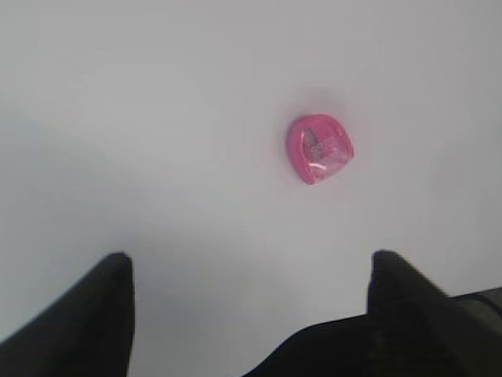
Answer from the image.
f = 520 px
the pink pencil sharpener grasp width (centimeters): 3.9
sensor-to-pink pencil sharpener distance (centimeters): 31.8
